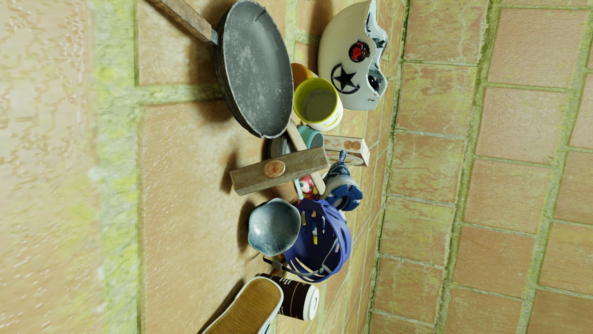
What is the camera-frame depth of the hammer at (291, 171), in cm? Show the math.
Edge pixels: (232, 185), (327, 157)
Physical size across the line of sight ≈ 19.0 cm
Apparent size = √((327 − 232)² + (185 − 157)²) = 99 px
Focal length ≈ 430 px
Distance = focal length × physical size / apparent size = 430 × 19.0 / 99 = 82.5 cm
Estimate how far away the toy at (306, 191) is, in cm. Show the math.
Edge pixels: (307, 175), (313, 199)
Physical size across the line of sight ≈ 6.1 cm
Apparent size = √((313 − 307)² + (199 − 175)²) = 25 px
Distance = focal length × physical size / apparent size = 430 × 6.1 / 25 = 104.9 cm
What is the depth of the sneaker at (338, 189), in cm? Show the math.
Edge pixels: (341, 150), (344, 220)
Physical size across the line of sight ≈ 17.9 cm
Apparent size = √((344 − 341)² + (220 − 150)²) = 70 px
Distance = focal length × physical size / apparent size = 430 × 17.9 / 70 = 110.0 cm
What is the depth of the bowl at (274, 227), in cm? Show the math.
Edge pixels: (274, 198), (274, 256)
Physical size across the line of sight ≈ 10.9 cm
Apparent size = 256 − 198 = 58 px
Distance = focal length × physical size / apparent size = 430 × 10.9 / 58 = 80.8 cm
